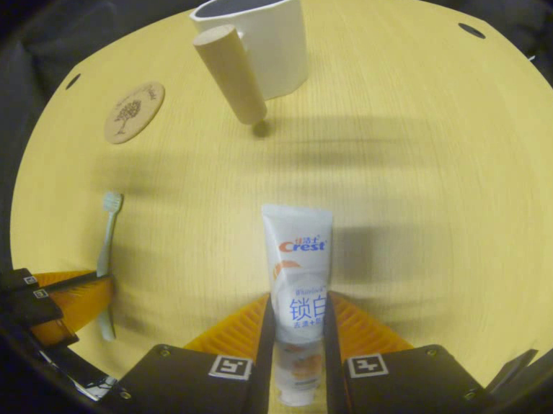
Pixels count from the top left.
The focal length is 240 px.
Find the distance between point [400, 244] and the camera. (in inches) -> Somewhere near 5.3 in.
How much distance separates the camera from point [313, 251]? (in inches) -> Approximately 4.8 in.
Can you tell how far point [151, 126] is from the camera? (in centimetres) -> Close to 19.5 cm.
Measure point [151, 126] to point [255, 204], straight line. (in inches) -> About 5.8 in.
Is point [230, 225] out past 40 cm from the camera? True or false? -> False.
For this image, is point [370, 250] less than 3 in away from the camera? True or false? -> False.
